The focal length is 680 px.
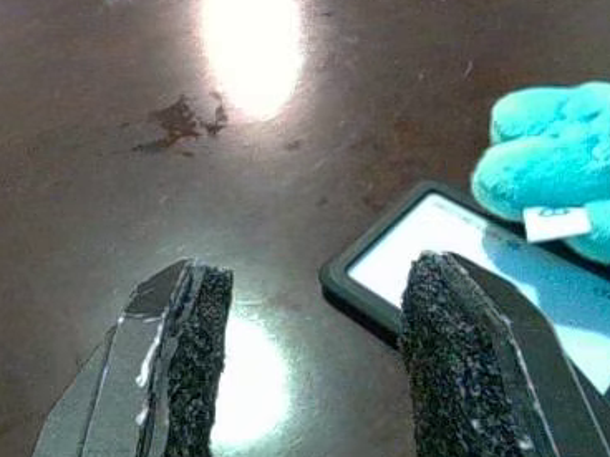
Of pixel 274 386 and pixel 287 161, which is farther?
pixel 287 161

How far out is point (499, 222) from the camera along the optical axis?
0.768 feet

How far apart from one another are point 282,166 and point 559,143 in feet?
0.331

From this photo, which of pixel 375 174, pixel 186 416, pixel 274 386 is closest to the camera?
pixel 186 416

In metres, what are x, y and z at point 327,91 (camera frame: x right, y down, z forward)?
(0.009, -0.061, 0.301)

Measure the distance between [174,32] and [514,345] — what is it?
1.001 ft

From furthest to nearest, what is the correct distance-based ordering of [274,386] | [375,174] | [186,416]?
[375,174]
[274,386]
[186,416]

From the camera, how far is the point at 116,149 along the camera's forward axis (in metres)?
0.282

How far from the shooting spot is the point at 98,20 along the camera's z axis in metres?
0.366

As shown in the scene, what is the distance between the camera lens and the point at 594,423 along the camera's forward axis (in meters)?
0.075

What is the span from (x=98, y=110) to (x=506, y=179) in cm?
18.5

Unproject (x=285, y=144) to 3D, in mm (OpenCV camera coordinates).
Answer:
(-8, -34, 276)

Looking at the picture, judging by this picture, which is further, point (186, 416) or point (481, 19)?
point (481, 19)

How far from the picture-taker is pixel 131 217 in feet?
0.827

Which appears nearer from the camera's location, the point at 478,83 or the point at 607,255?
the point at 607,255

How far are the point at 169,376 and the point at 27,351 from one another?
0.495 ft

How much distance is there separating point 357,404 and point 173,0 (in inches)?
10.62

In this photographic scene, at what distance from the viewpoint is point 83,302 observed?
8.82 inches

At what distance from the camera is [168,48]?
337mm

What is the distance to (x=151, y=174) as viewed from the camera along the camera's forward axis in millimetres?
270

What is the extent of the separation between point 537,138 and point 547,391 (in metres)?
0.161

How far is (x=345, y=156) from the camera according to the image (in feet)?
0.881

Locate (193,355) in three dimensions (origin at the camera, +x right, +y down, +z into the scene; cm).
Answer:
(-1.5, 1.7, 9.0)
